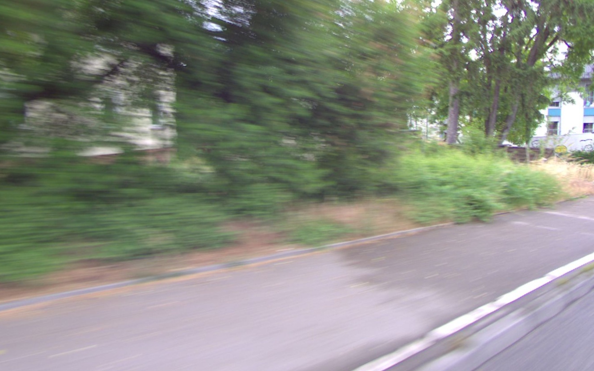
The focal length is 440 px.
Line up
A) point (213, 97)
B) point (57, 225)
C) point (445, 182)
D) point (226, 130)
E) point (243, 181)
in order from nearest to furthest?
point (57, 225)
point (226, 130)
point (213, 97)
point (243, 181)
point (445, 182)

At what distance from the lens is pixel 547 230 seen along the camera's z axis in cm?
801

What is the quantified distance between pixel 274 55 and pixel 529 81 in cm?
1889

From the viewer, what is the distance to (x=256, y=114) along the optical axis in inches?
241

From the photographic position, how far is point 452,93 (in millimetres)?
26185

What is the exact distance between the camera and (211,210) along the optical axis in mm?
5809

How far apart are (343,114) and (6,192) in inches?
187

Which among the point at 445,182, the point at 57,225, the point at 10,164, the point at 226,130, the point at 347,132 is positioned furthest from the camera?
the point at 445,182

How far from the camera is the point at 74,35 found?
381 centimetres

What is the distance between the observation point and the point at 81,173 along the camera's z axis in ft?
15.4

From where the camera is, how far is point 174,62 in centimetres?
571

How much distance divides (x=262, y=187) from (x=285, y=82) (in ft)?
4.73

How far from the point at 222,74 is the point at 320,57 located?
1746 mm

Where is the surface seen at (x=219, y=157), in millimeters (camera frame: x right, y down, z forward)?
(-994, -339, 5599)

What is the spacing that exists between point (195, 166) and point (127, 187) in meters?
0.85

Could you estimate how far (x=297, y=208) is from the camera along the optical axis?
274 inches

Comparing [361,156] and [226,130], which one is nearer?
[226,130]

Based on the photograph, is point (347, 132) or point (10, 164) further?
point (347, 132)

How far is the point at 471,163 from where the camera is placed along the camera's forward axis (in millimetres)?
10499

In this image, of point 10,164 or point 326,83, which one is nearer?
point 10,164

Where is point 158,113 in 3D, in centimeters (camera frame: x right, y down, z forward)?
(-155, -77, 479)

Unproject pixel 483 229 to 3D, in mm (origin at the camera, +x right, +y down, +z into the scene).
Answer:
(3130, 698, 7702)

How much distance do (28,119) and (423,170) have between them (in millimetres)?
7392
